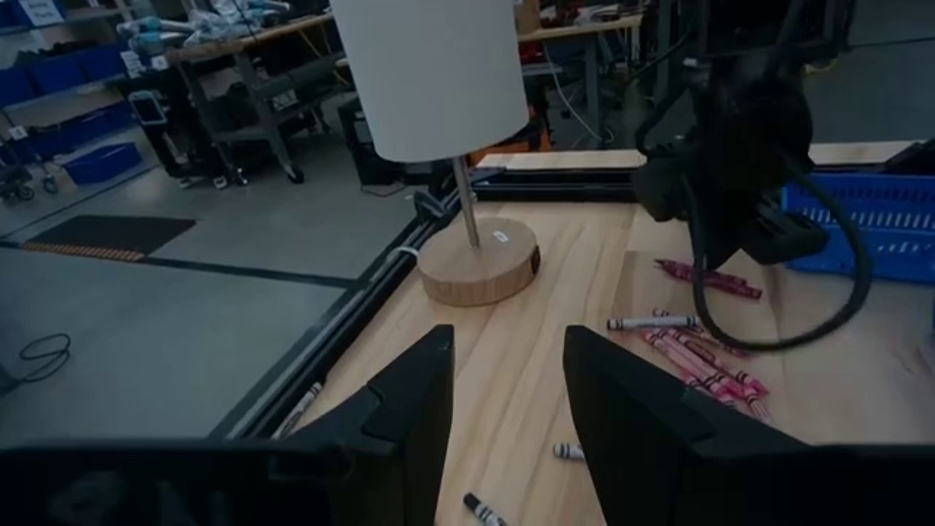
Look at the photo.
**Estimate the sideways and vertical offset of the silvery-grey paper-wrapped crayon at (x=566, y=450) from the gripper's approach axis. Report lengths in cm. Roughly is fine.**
right 6 centimetres, down 18 centimetres

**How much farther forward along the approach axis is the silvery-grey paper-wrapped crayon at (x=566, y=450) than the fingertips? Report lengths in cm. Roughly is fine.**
approx. 18 centimetres

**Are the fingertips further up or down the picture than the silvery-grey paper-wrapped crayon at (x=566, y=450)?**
up

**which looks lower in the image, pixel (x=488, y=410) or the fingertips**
pixel (x=488, y=410)

